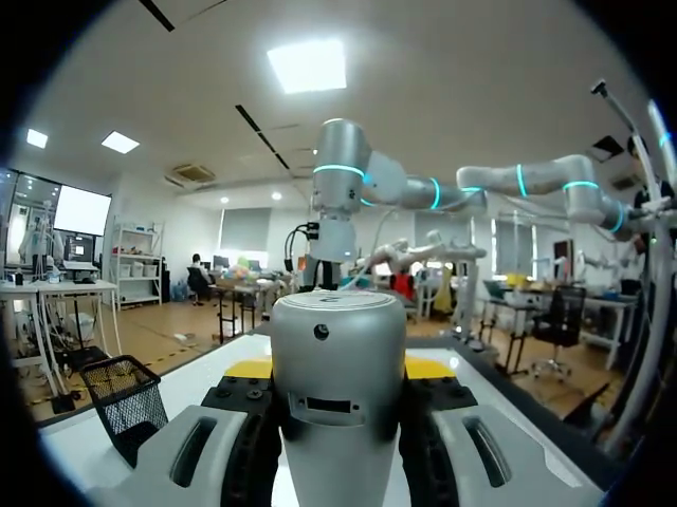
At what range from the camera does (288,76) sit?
1.389 meters

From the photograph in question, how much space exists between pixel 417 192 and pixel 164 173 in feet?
15.560

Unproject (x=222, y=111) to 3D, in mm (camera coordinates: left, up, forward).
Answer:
(1366, 1698, 1831)

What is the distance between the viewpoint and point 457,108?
1691mm

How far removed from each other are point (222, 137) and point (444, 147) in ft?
9.868

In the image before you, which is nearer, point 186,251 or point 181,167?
point 181,167

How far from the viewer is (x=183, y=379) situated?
27.5cm

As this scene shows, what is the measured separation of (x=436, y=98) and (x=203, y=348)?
362.1 centimetres

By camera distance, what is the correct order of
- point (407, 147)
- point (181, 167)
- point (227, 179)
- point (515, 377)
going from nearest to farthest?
point (515, 377)
point (407, 147)
point (181, 167)
point (227, 179)

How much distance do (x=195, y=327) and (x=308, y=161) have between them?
3.081 meters

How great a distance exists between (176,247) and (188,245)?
1.230 ft

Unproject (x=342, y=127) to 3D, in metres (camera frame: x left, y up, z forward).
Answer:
(0.003, 0.259, 0.376)

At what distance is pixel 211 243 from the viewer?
5.122m

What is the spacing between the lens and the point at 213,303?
4.519 meters

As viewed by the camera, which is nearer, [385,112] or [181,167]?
[385,112]

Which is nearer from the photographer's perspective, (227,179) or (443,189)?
(443,189)

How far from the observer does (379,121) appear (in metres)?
2.189

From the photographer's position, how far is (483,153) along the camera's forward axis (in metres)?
2.419

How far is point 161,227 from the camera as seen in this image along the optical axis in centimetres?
371.3

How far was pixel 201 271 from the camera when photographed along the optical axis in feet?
14.447

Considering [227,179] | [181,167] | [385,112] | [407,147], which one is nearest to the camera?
[385,112]

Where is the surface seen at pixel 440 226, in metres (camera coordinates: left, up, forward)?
(-2.239, 0.812, 4.812)

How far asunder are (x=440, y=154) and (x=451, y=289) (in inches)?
101.96
